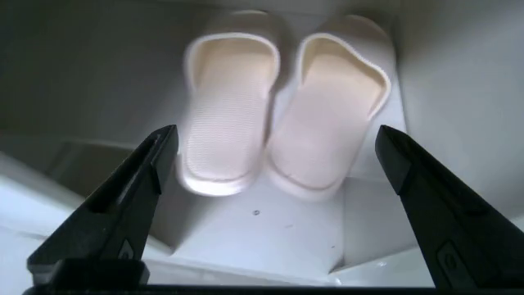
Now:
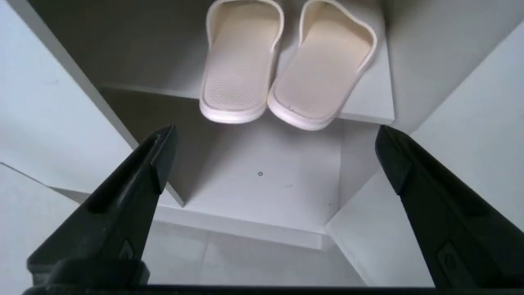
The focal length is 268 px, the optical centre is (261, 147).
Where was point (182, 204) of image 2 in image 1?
[170, 252]
